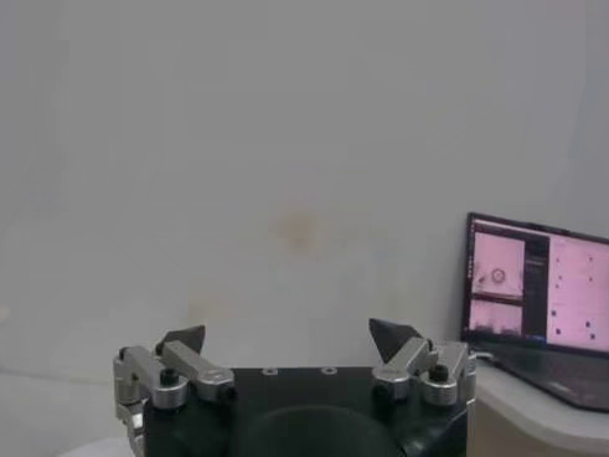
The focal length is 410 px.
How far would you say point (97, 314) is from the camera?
0.66m

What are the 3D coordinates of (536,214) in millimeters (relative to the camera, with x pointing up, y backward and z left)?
(27, -820, -442)

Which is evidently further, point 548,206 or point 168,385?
point 548,206

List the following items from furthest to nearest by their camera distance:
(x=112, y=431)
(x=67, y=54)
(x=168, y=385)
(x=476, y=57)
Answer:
1. (x=476, y=57)
2. (x=67, y=54)
3. (x=112, y=431)
4. (x=168, y=385)

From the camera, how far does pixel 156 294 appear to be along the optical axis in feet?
2.23

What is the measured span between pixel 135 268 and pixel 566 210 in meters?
0.81

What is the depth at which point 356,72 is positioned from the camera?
733 millimetres

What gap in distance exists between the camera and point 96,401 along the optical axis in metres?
0.60

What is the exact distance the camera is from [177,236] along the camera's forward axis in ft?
2.24

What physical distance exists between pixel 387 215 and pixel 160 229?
0.40m

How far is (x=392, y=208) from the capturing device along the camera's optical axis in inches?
29.83

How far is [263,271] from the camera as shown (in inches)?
28.14

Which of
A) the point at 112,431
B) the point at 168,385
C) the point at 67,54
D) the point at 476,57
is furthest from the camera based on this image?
the point at 476,57

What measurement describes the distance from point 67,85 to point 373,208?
1.832 feet

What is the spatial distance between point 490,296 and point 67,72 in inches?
32.52

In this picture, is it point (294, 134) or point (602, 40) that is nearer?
point (294, 134)

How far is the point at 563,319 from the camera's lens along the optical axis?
2.610 ft

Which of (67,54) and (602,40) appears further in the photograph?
(602,40)

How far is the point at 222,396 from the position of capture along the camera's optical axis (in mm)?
149

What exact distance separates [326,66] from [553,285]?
583mm

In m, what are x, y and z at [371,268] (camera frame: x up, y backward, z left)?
(-0.073, -0.755, -0.119)

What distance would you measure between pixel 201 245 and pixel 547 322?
0.65 meters

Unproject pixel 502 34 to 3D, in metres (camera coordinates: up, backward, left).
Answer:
(0.359, -0.792, -0.366)
